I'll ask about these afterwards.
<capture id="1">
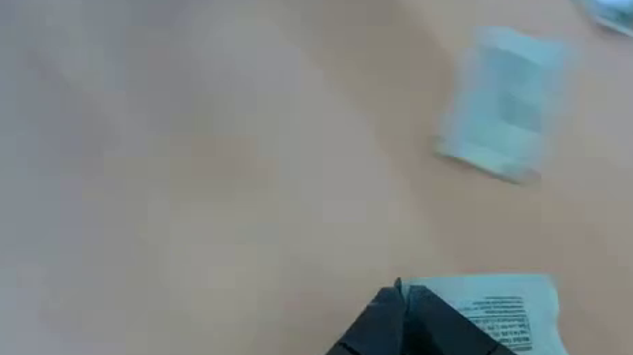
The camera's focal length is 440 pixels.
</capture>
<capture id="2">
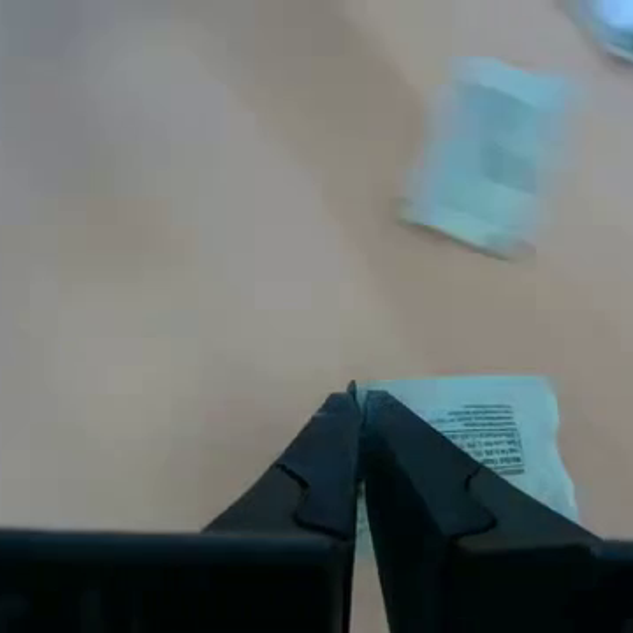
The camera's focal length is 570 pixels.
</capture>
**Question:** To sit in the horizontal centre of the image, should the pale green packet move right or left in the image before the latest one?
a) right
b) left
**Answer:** b)

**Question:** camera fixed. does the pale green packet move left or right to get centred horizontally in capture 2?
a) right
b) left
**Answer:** b)

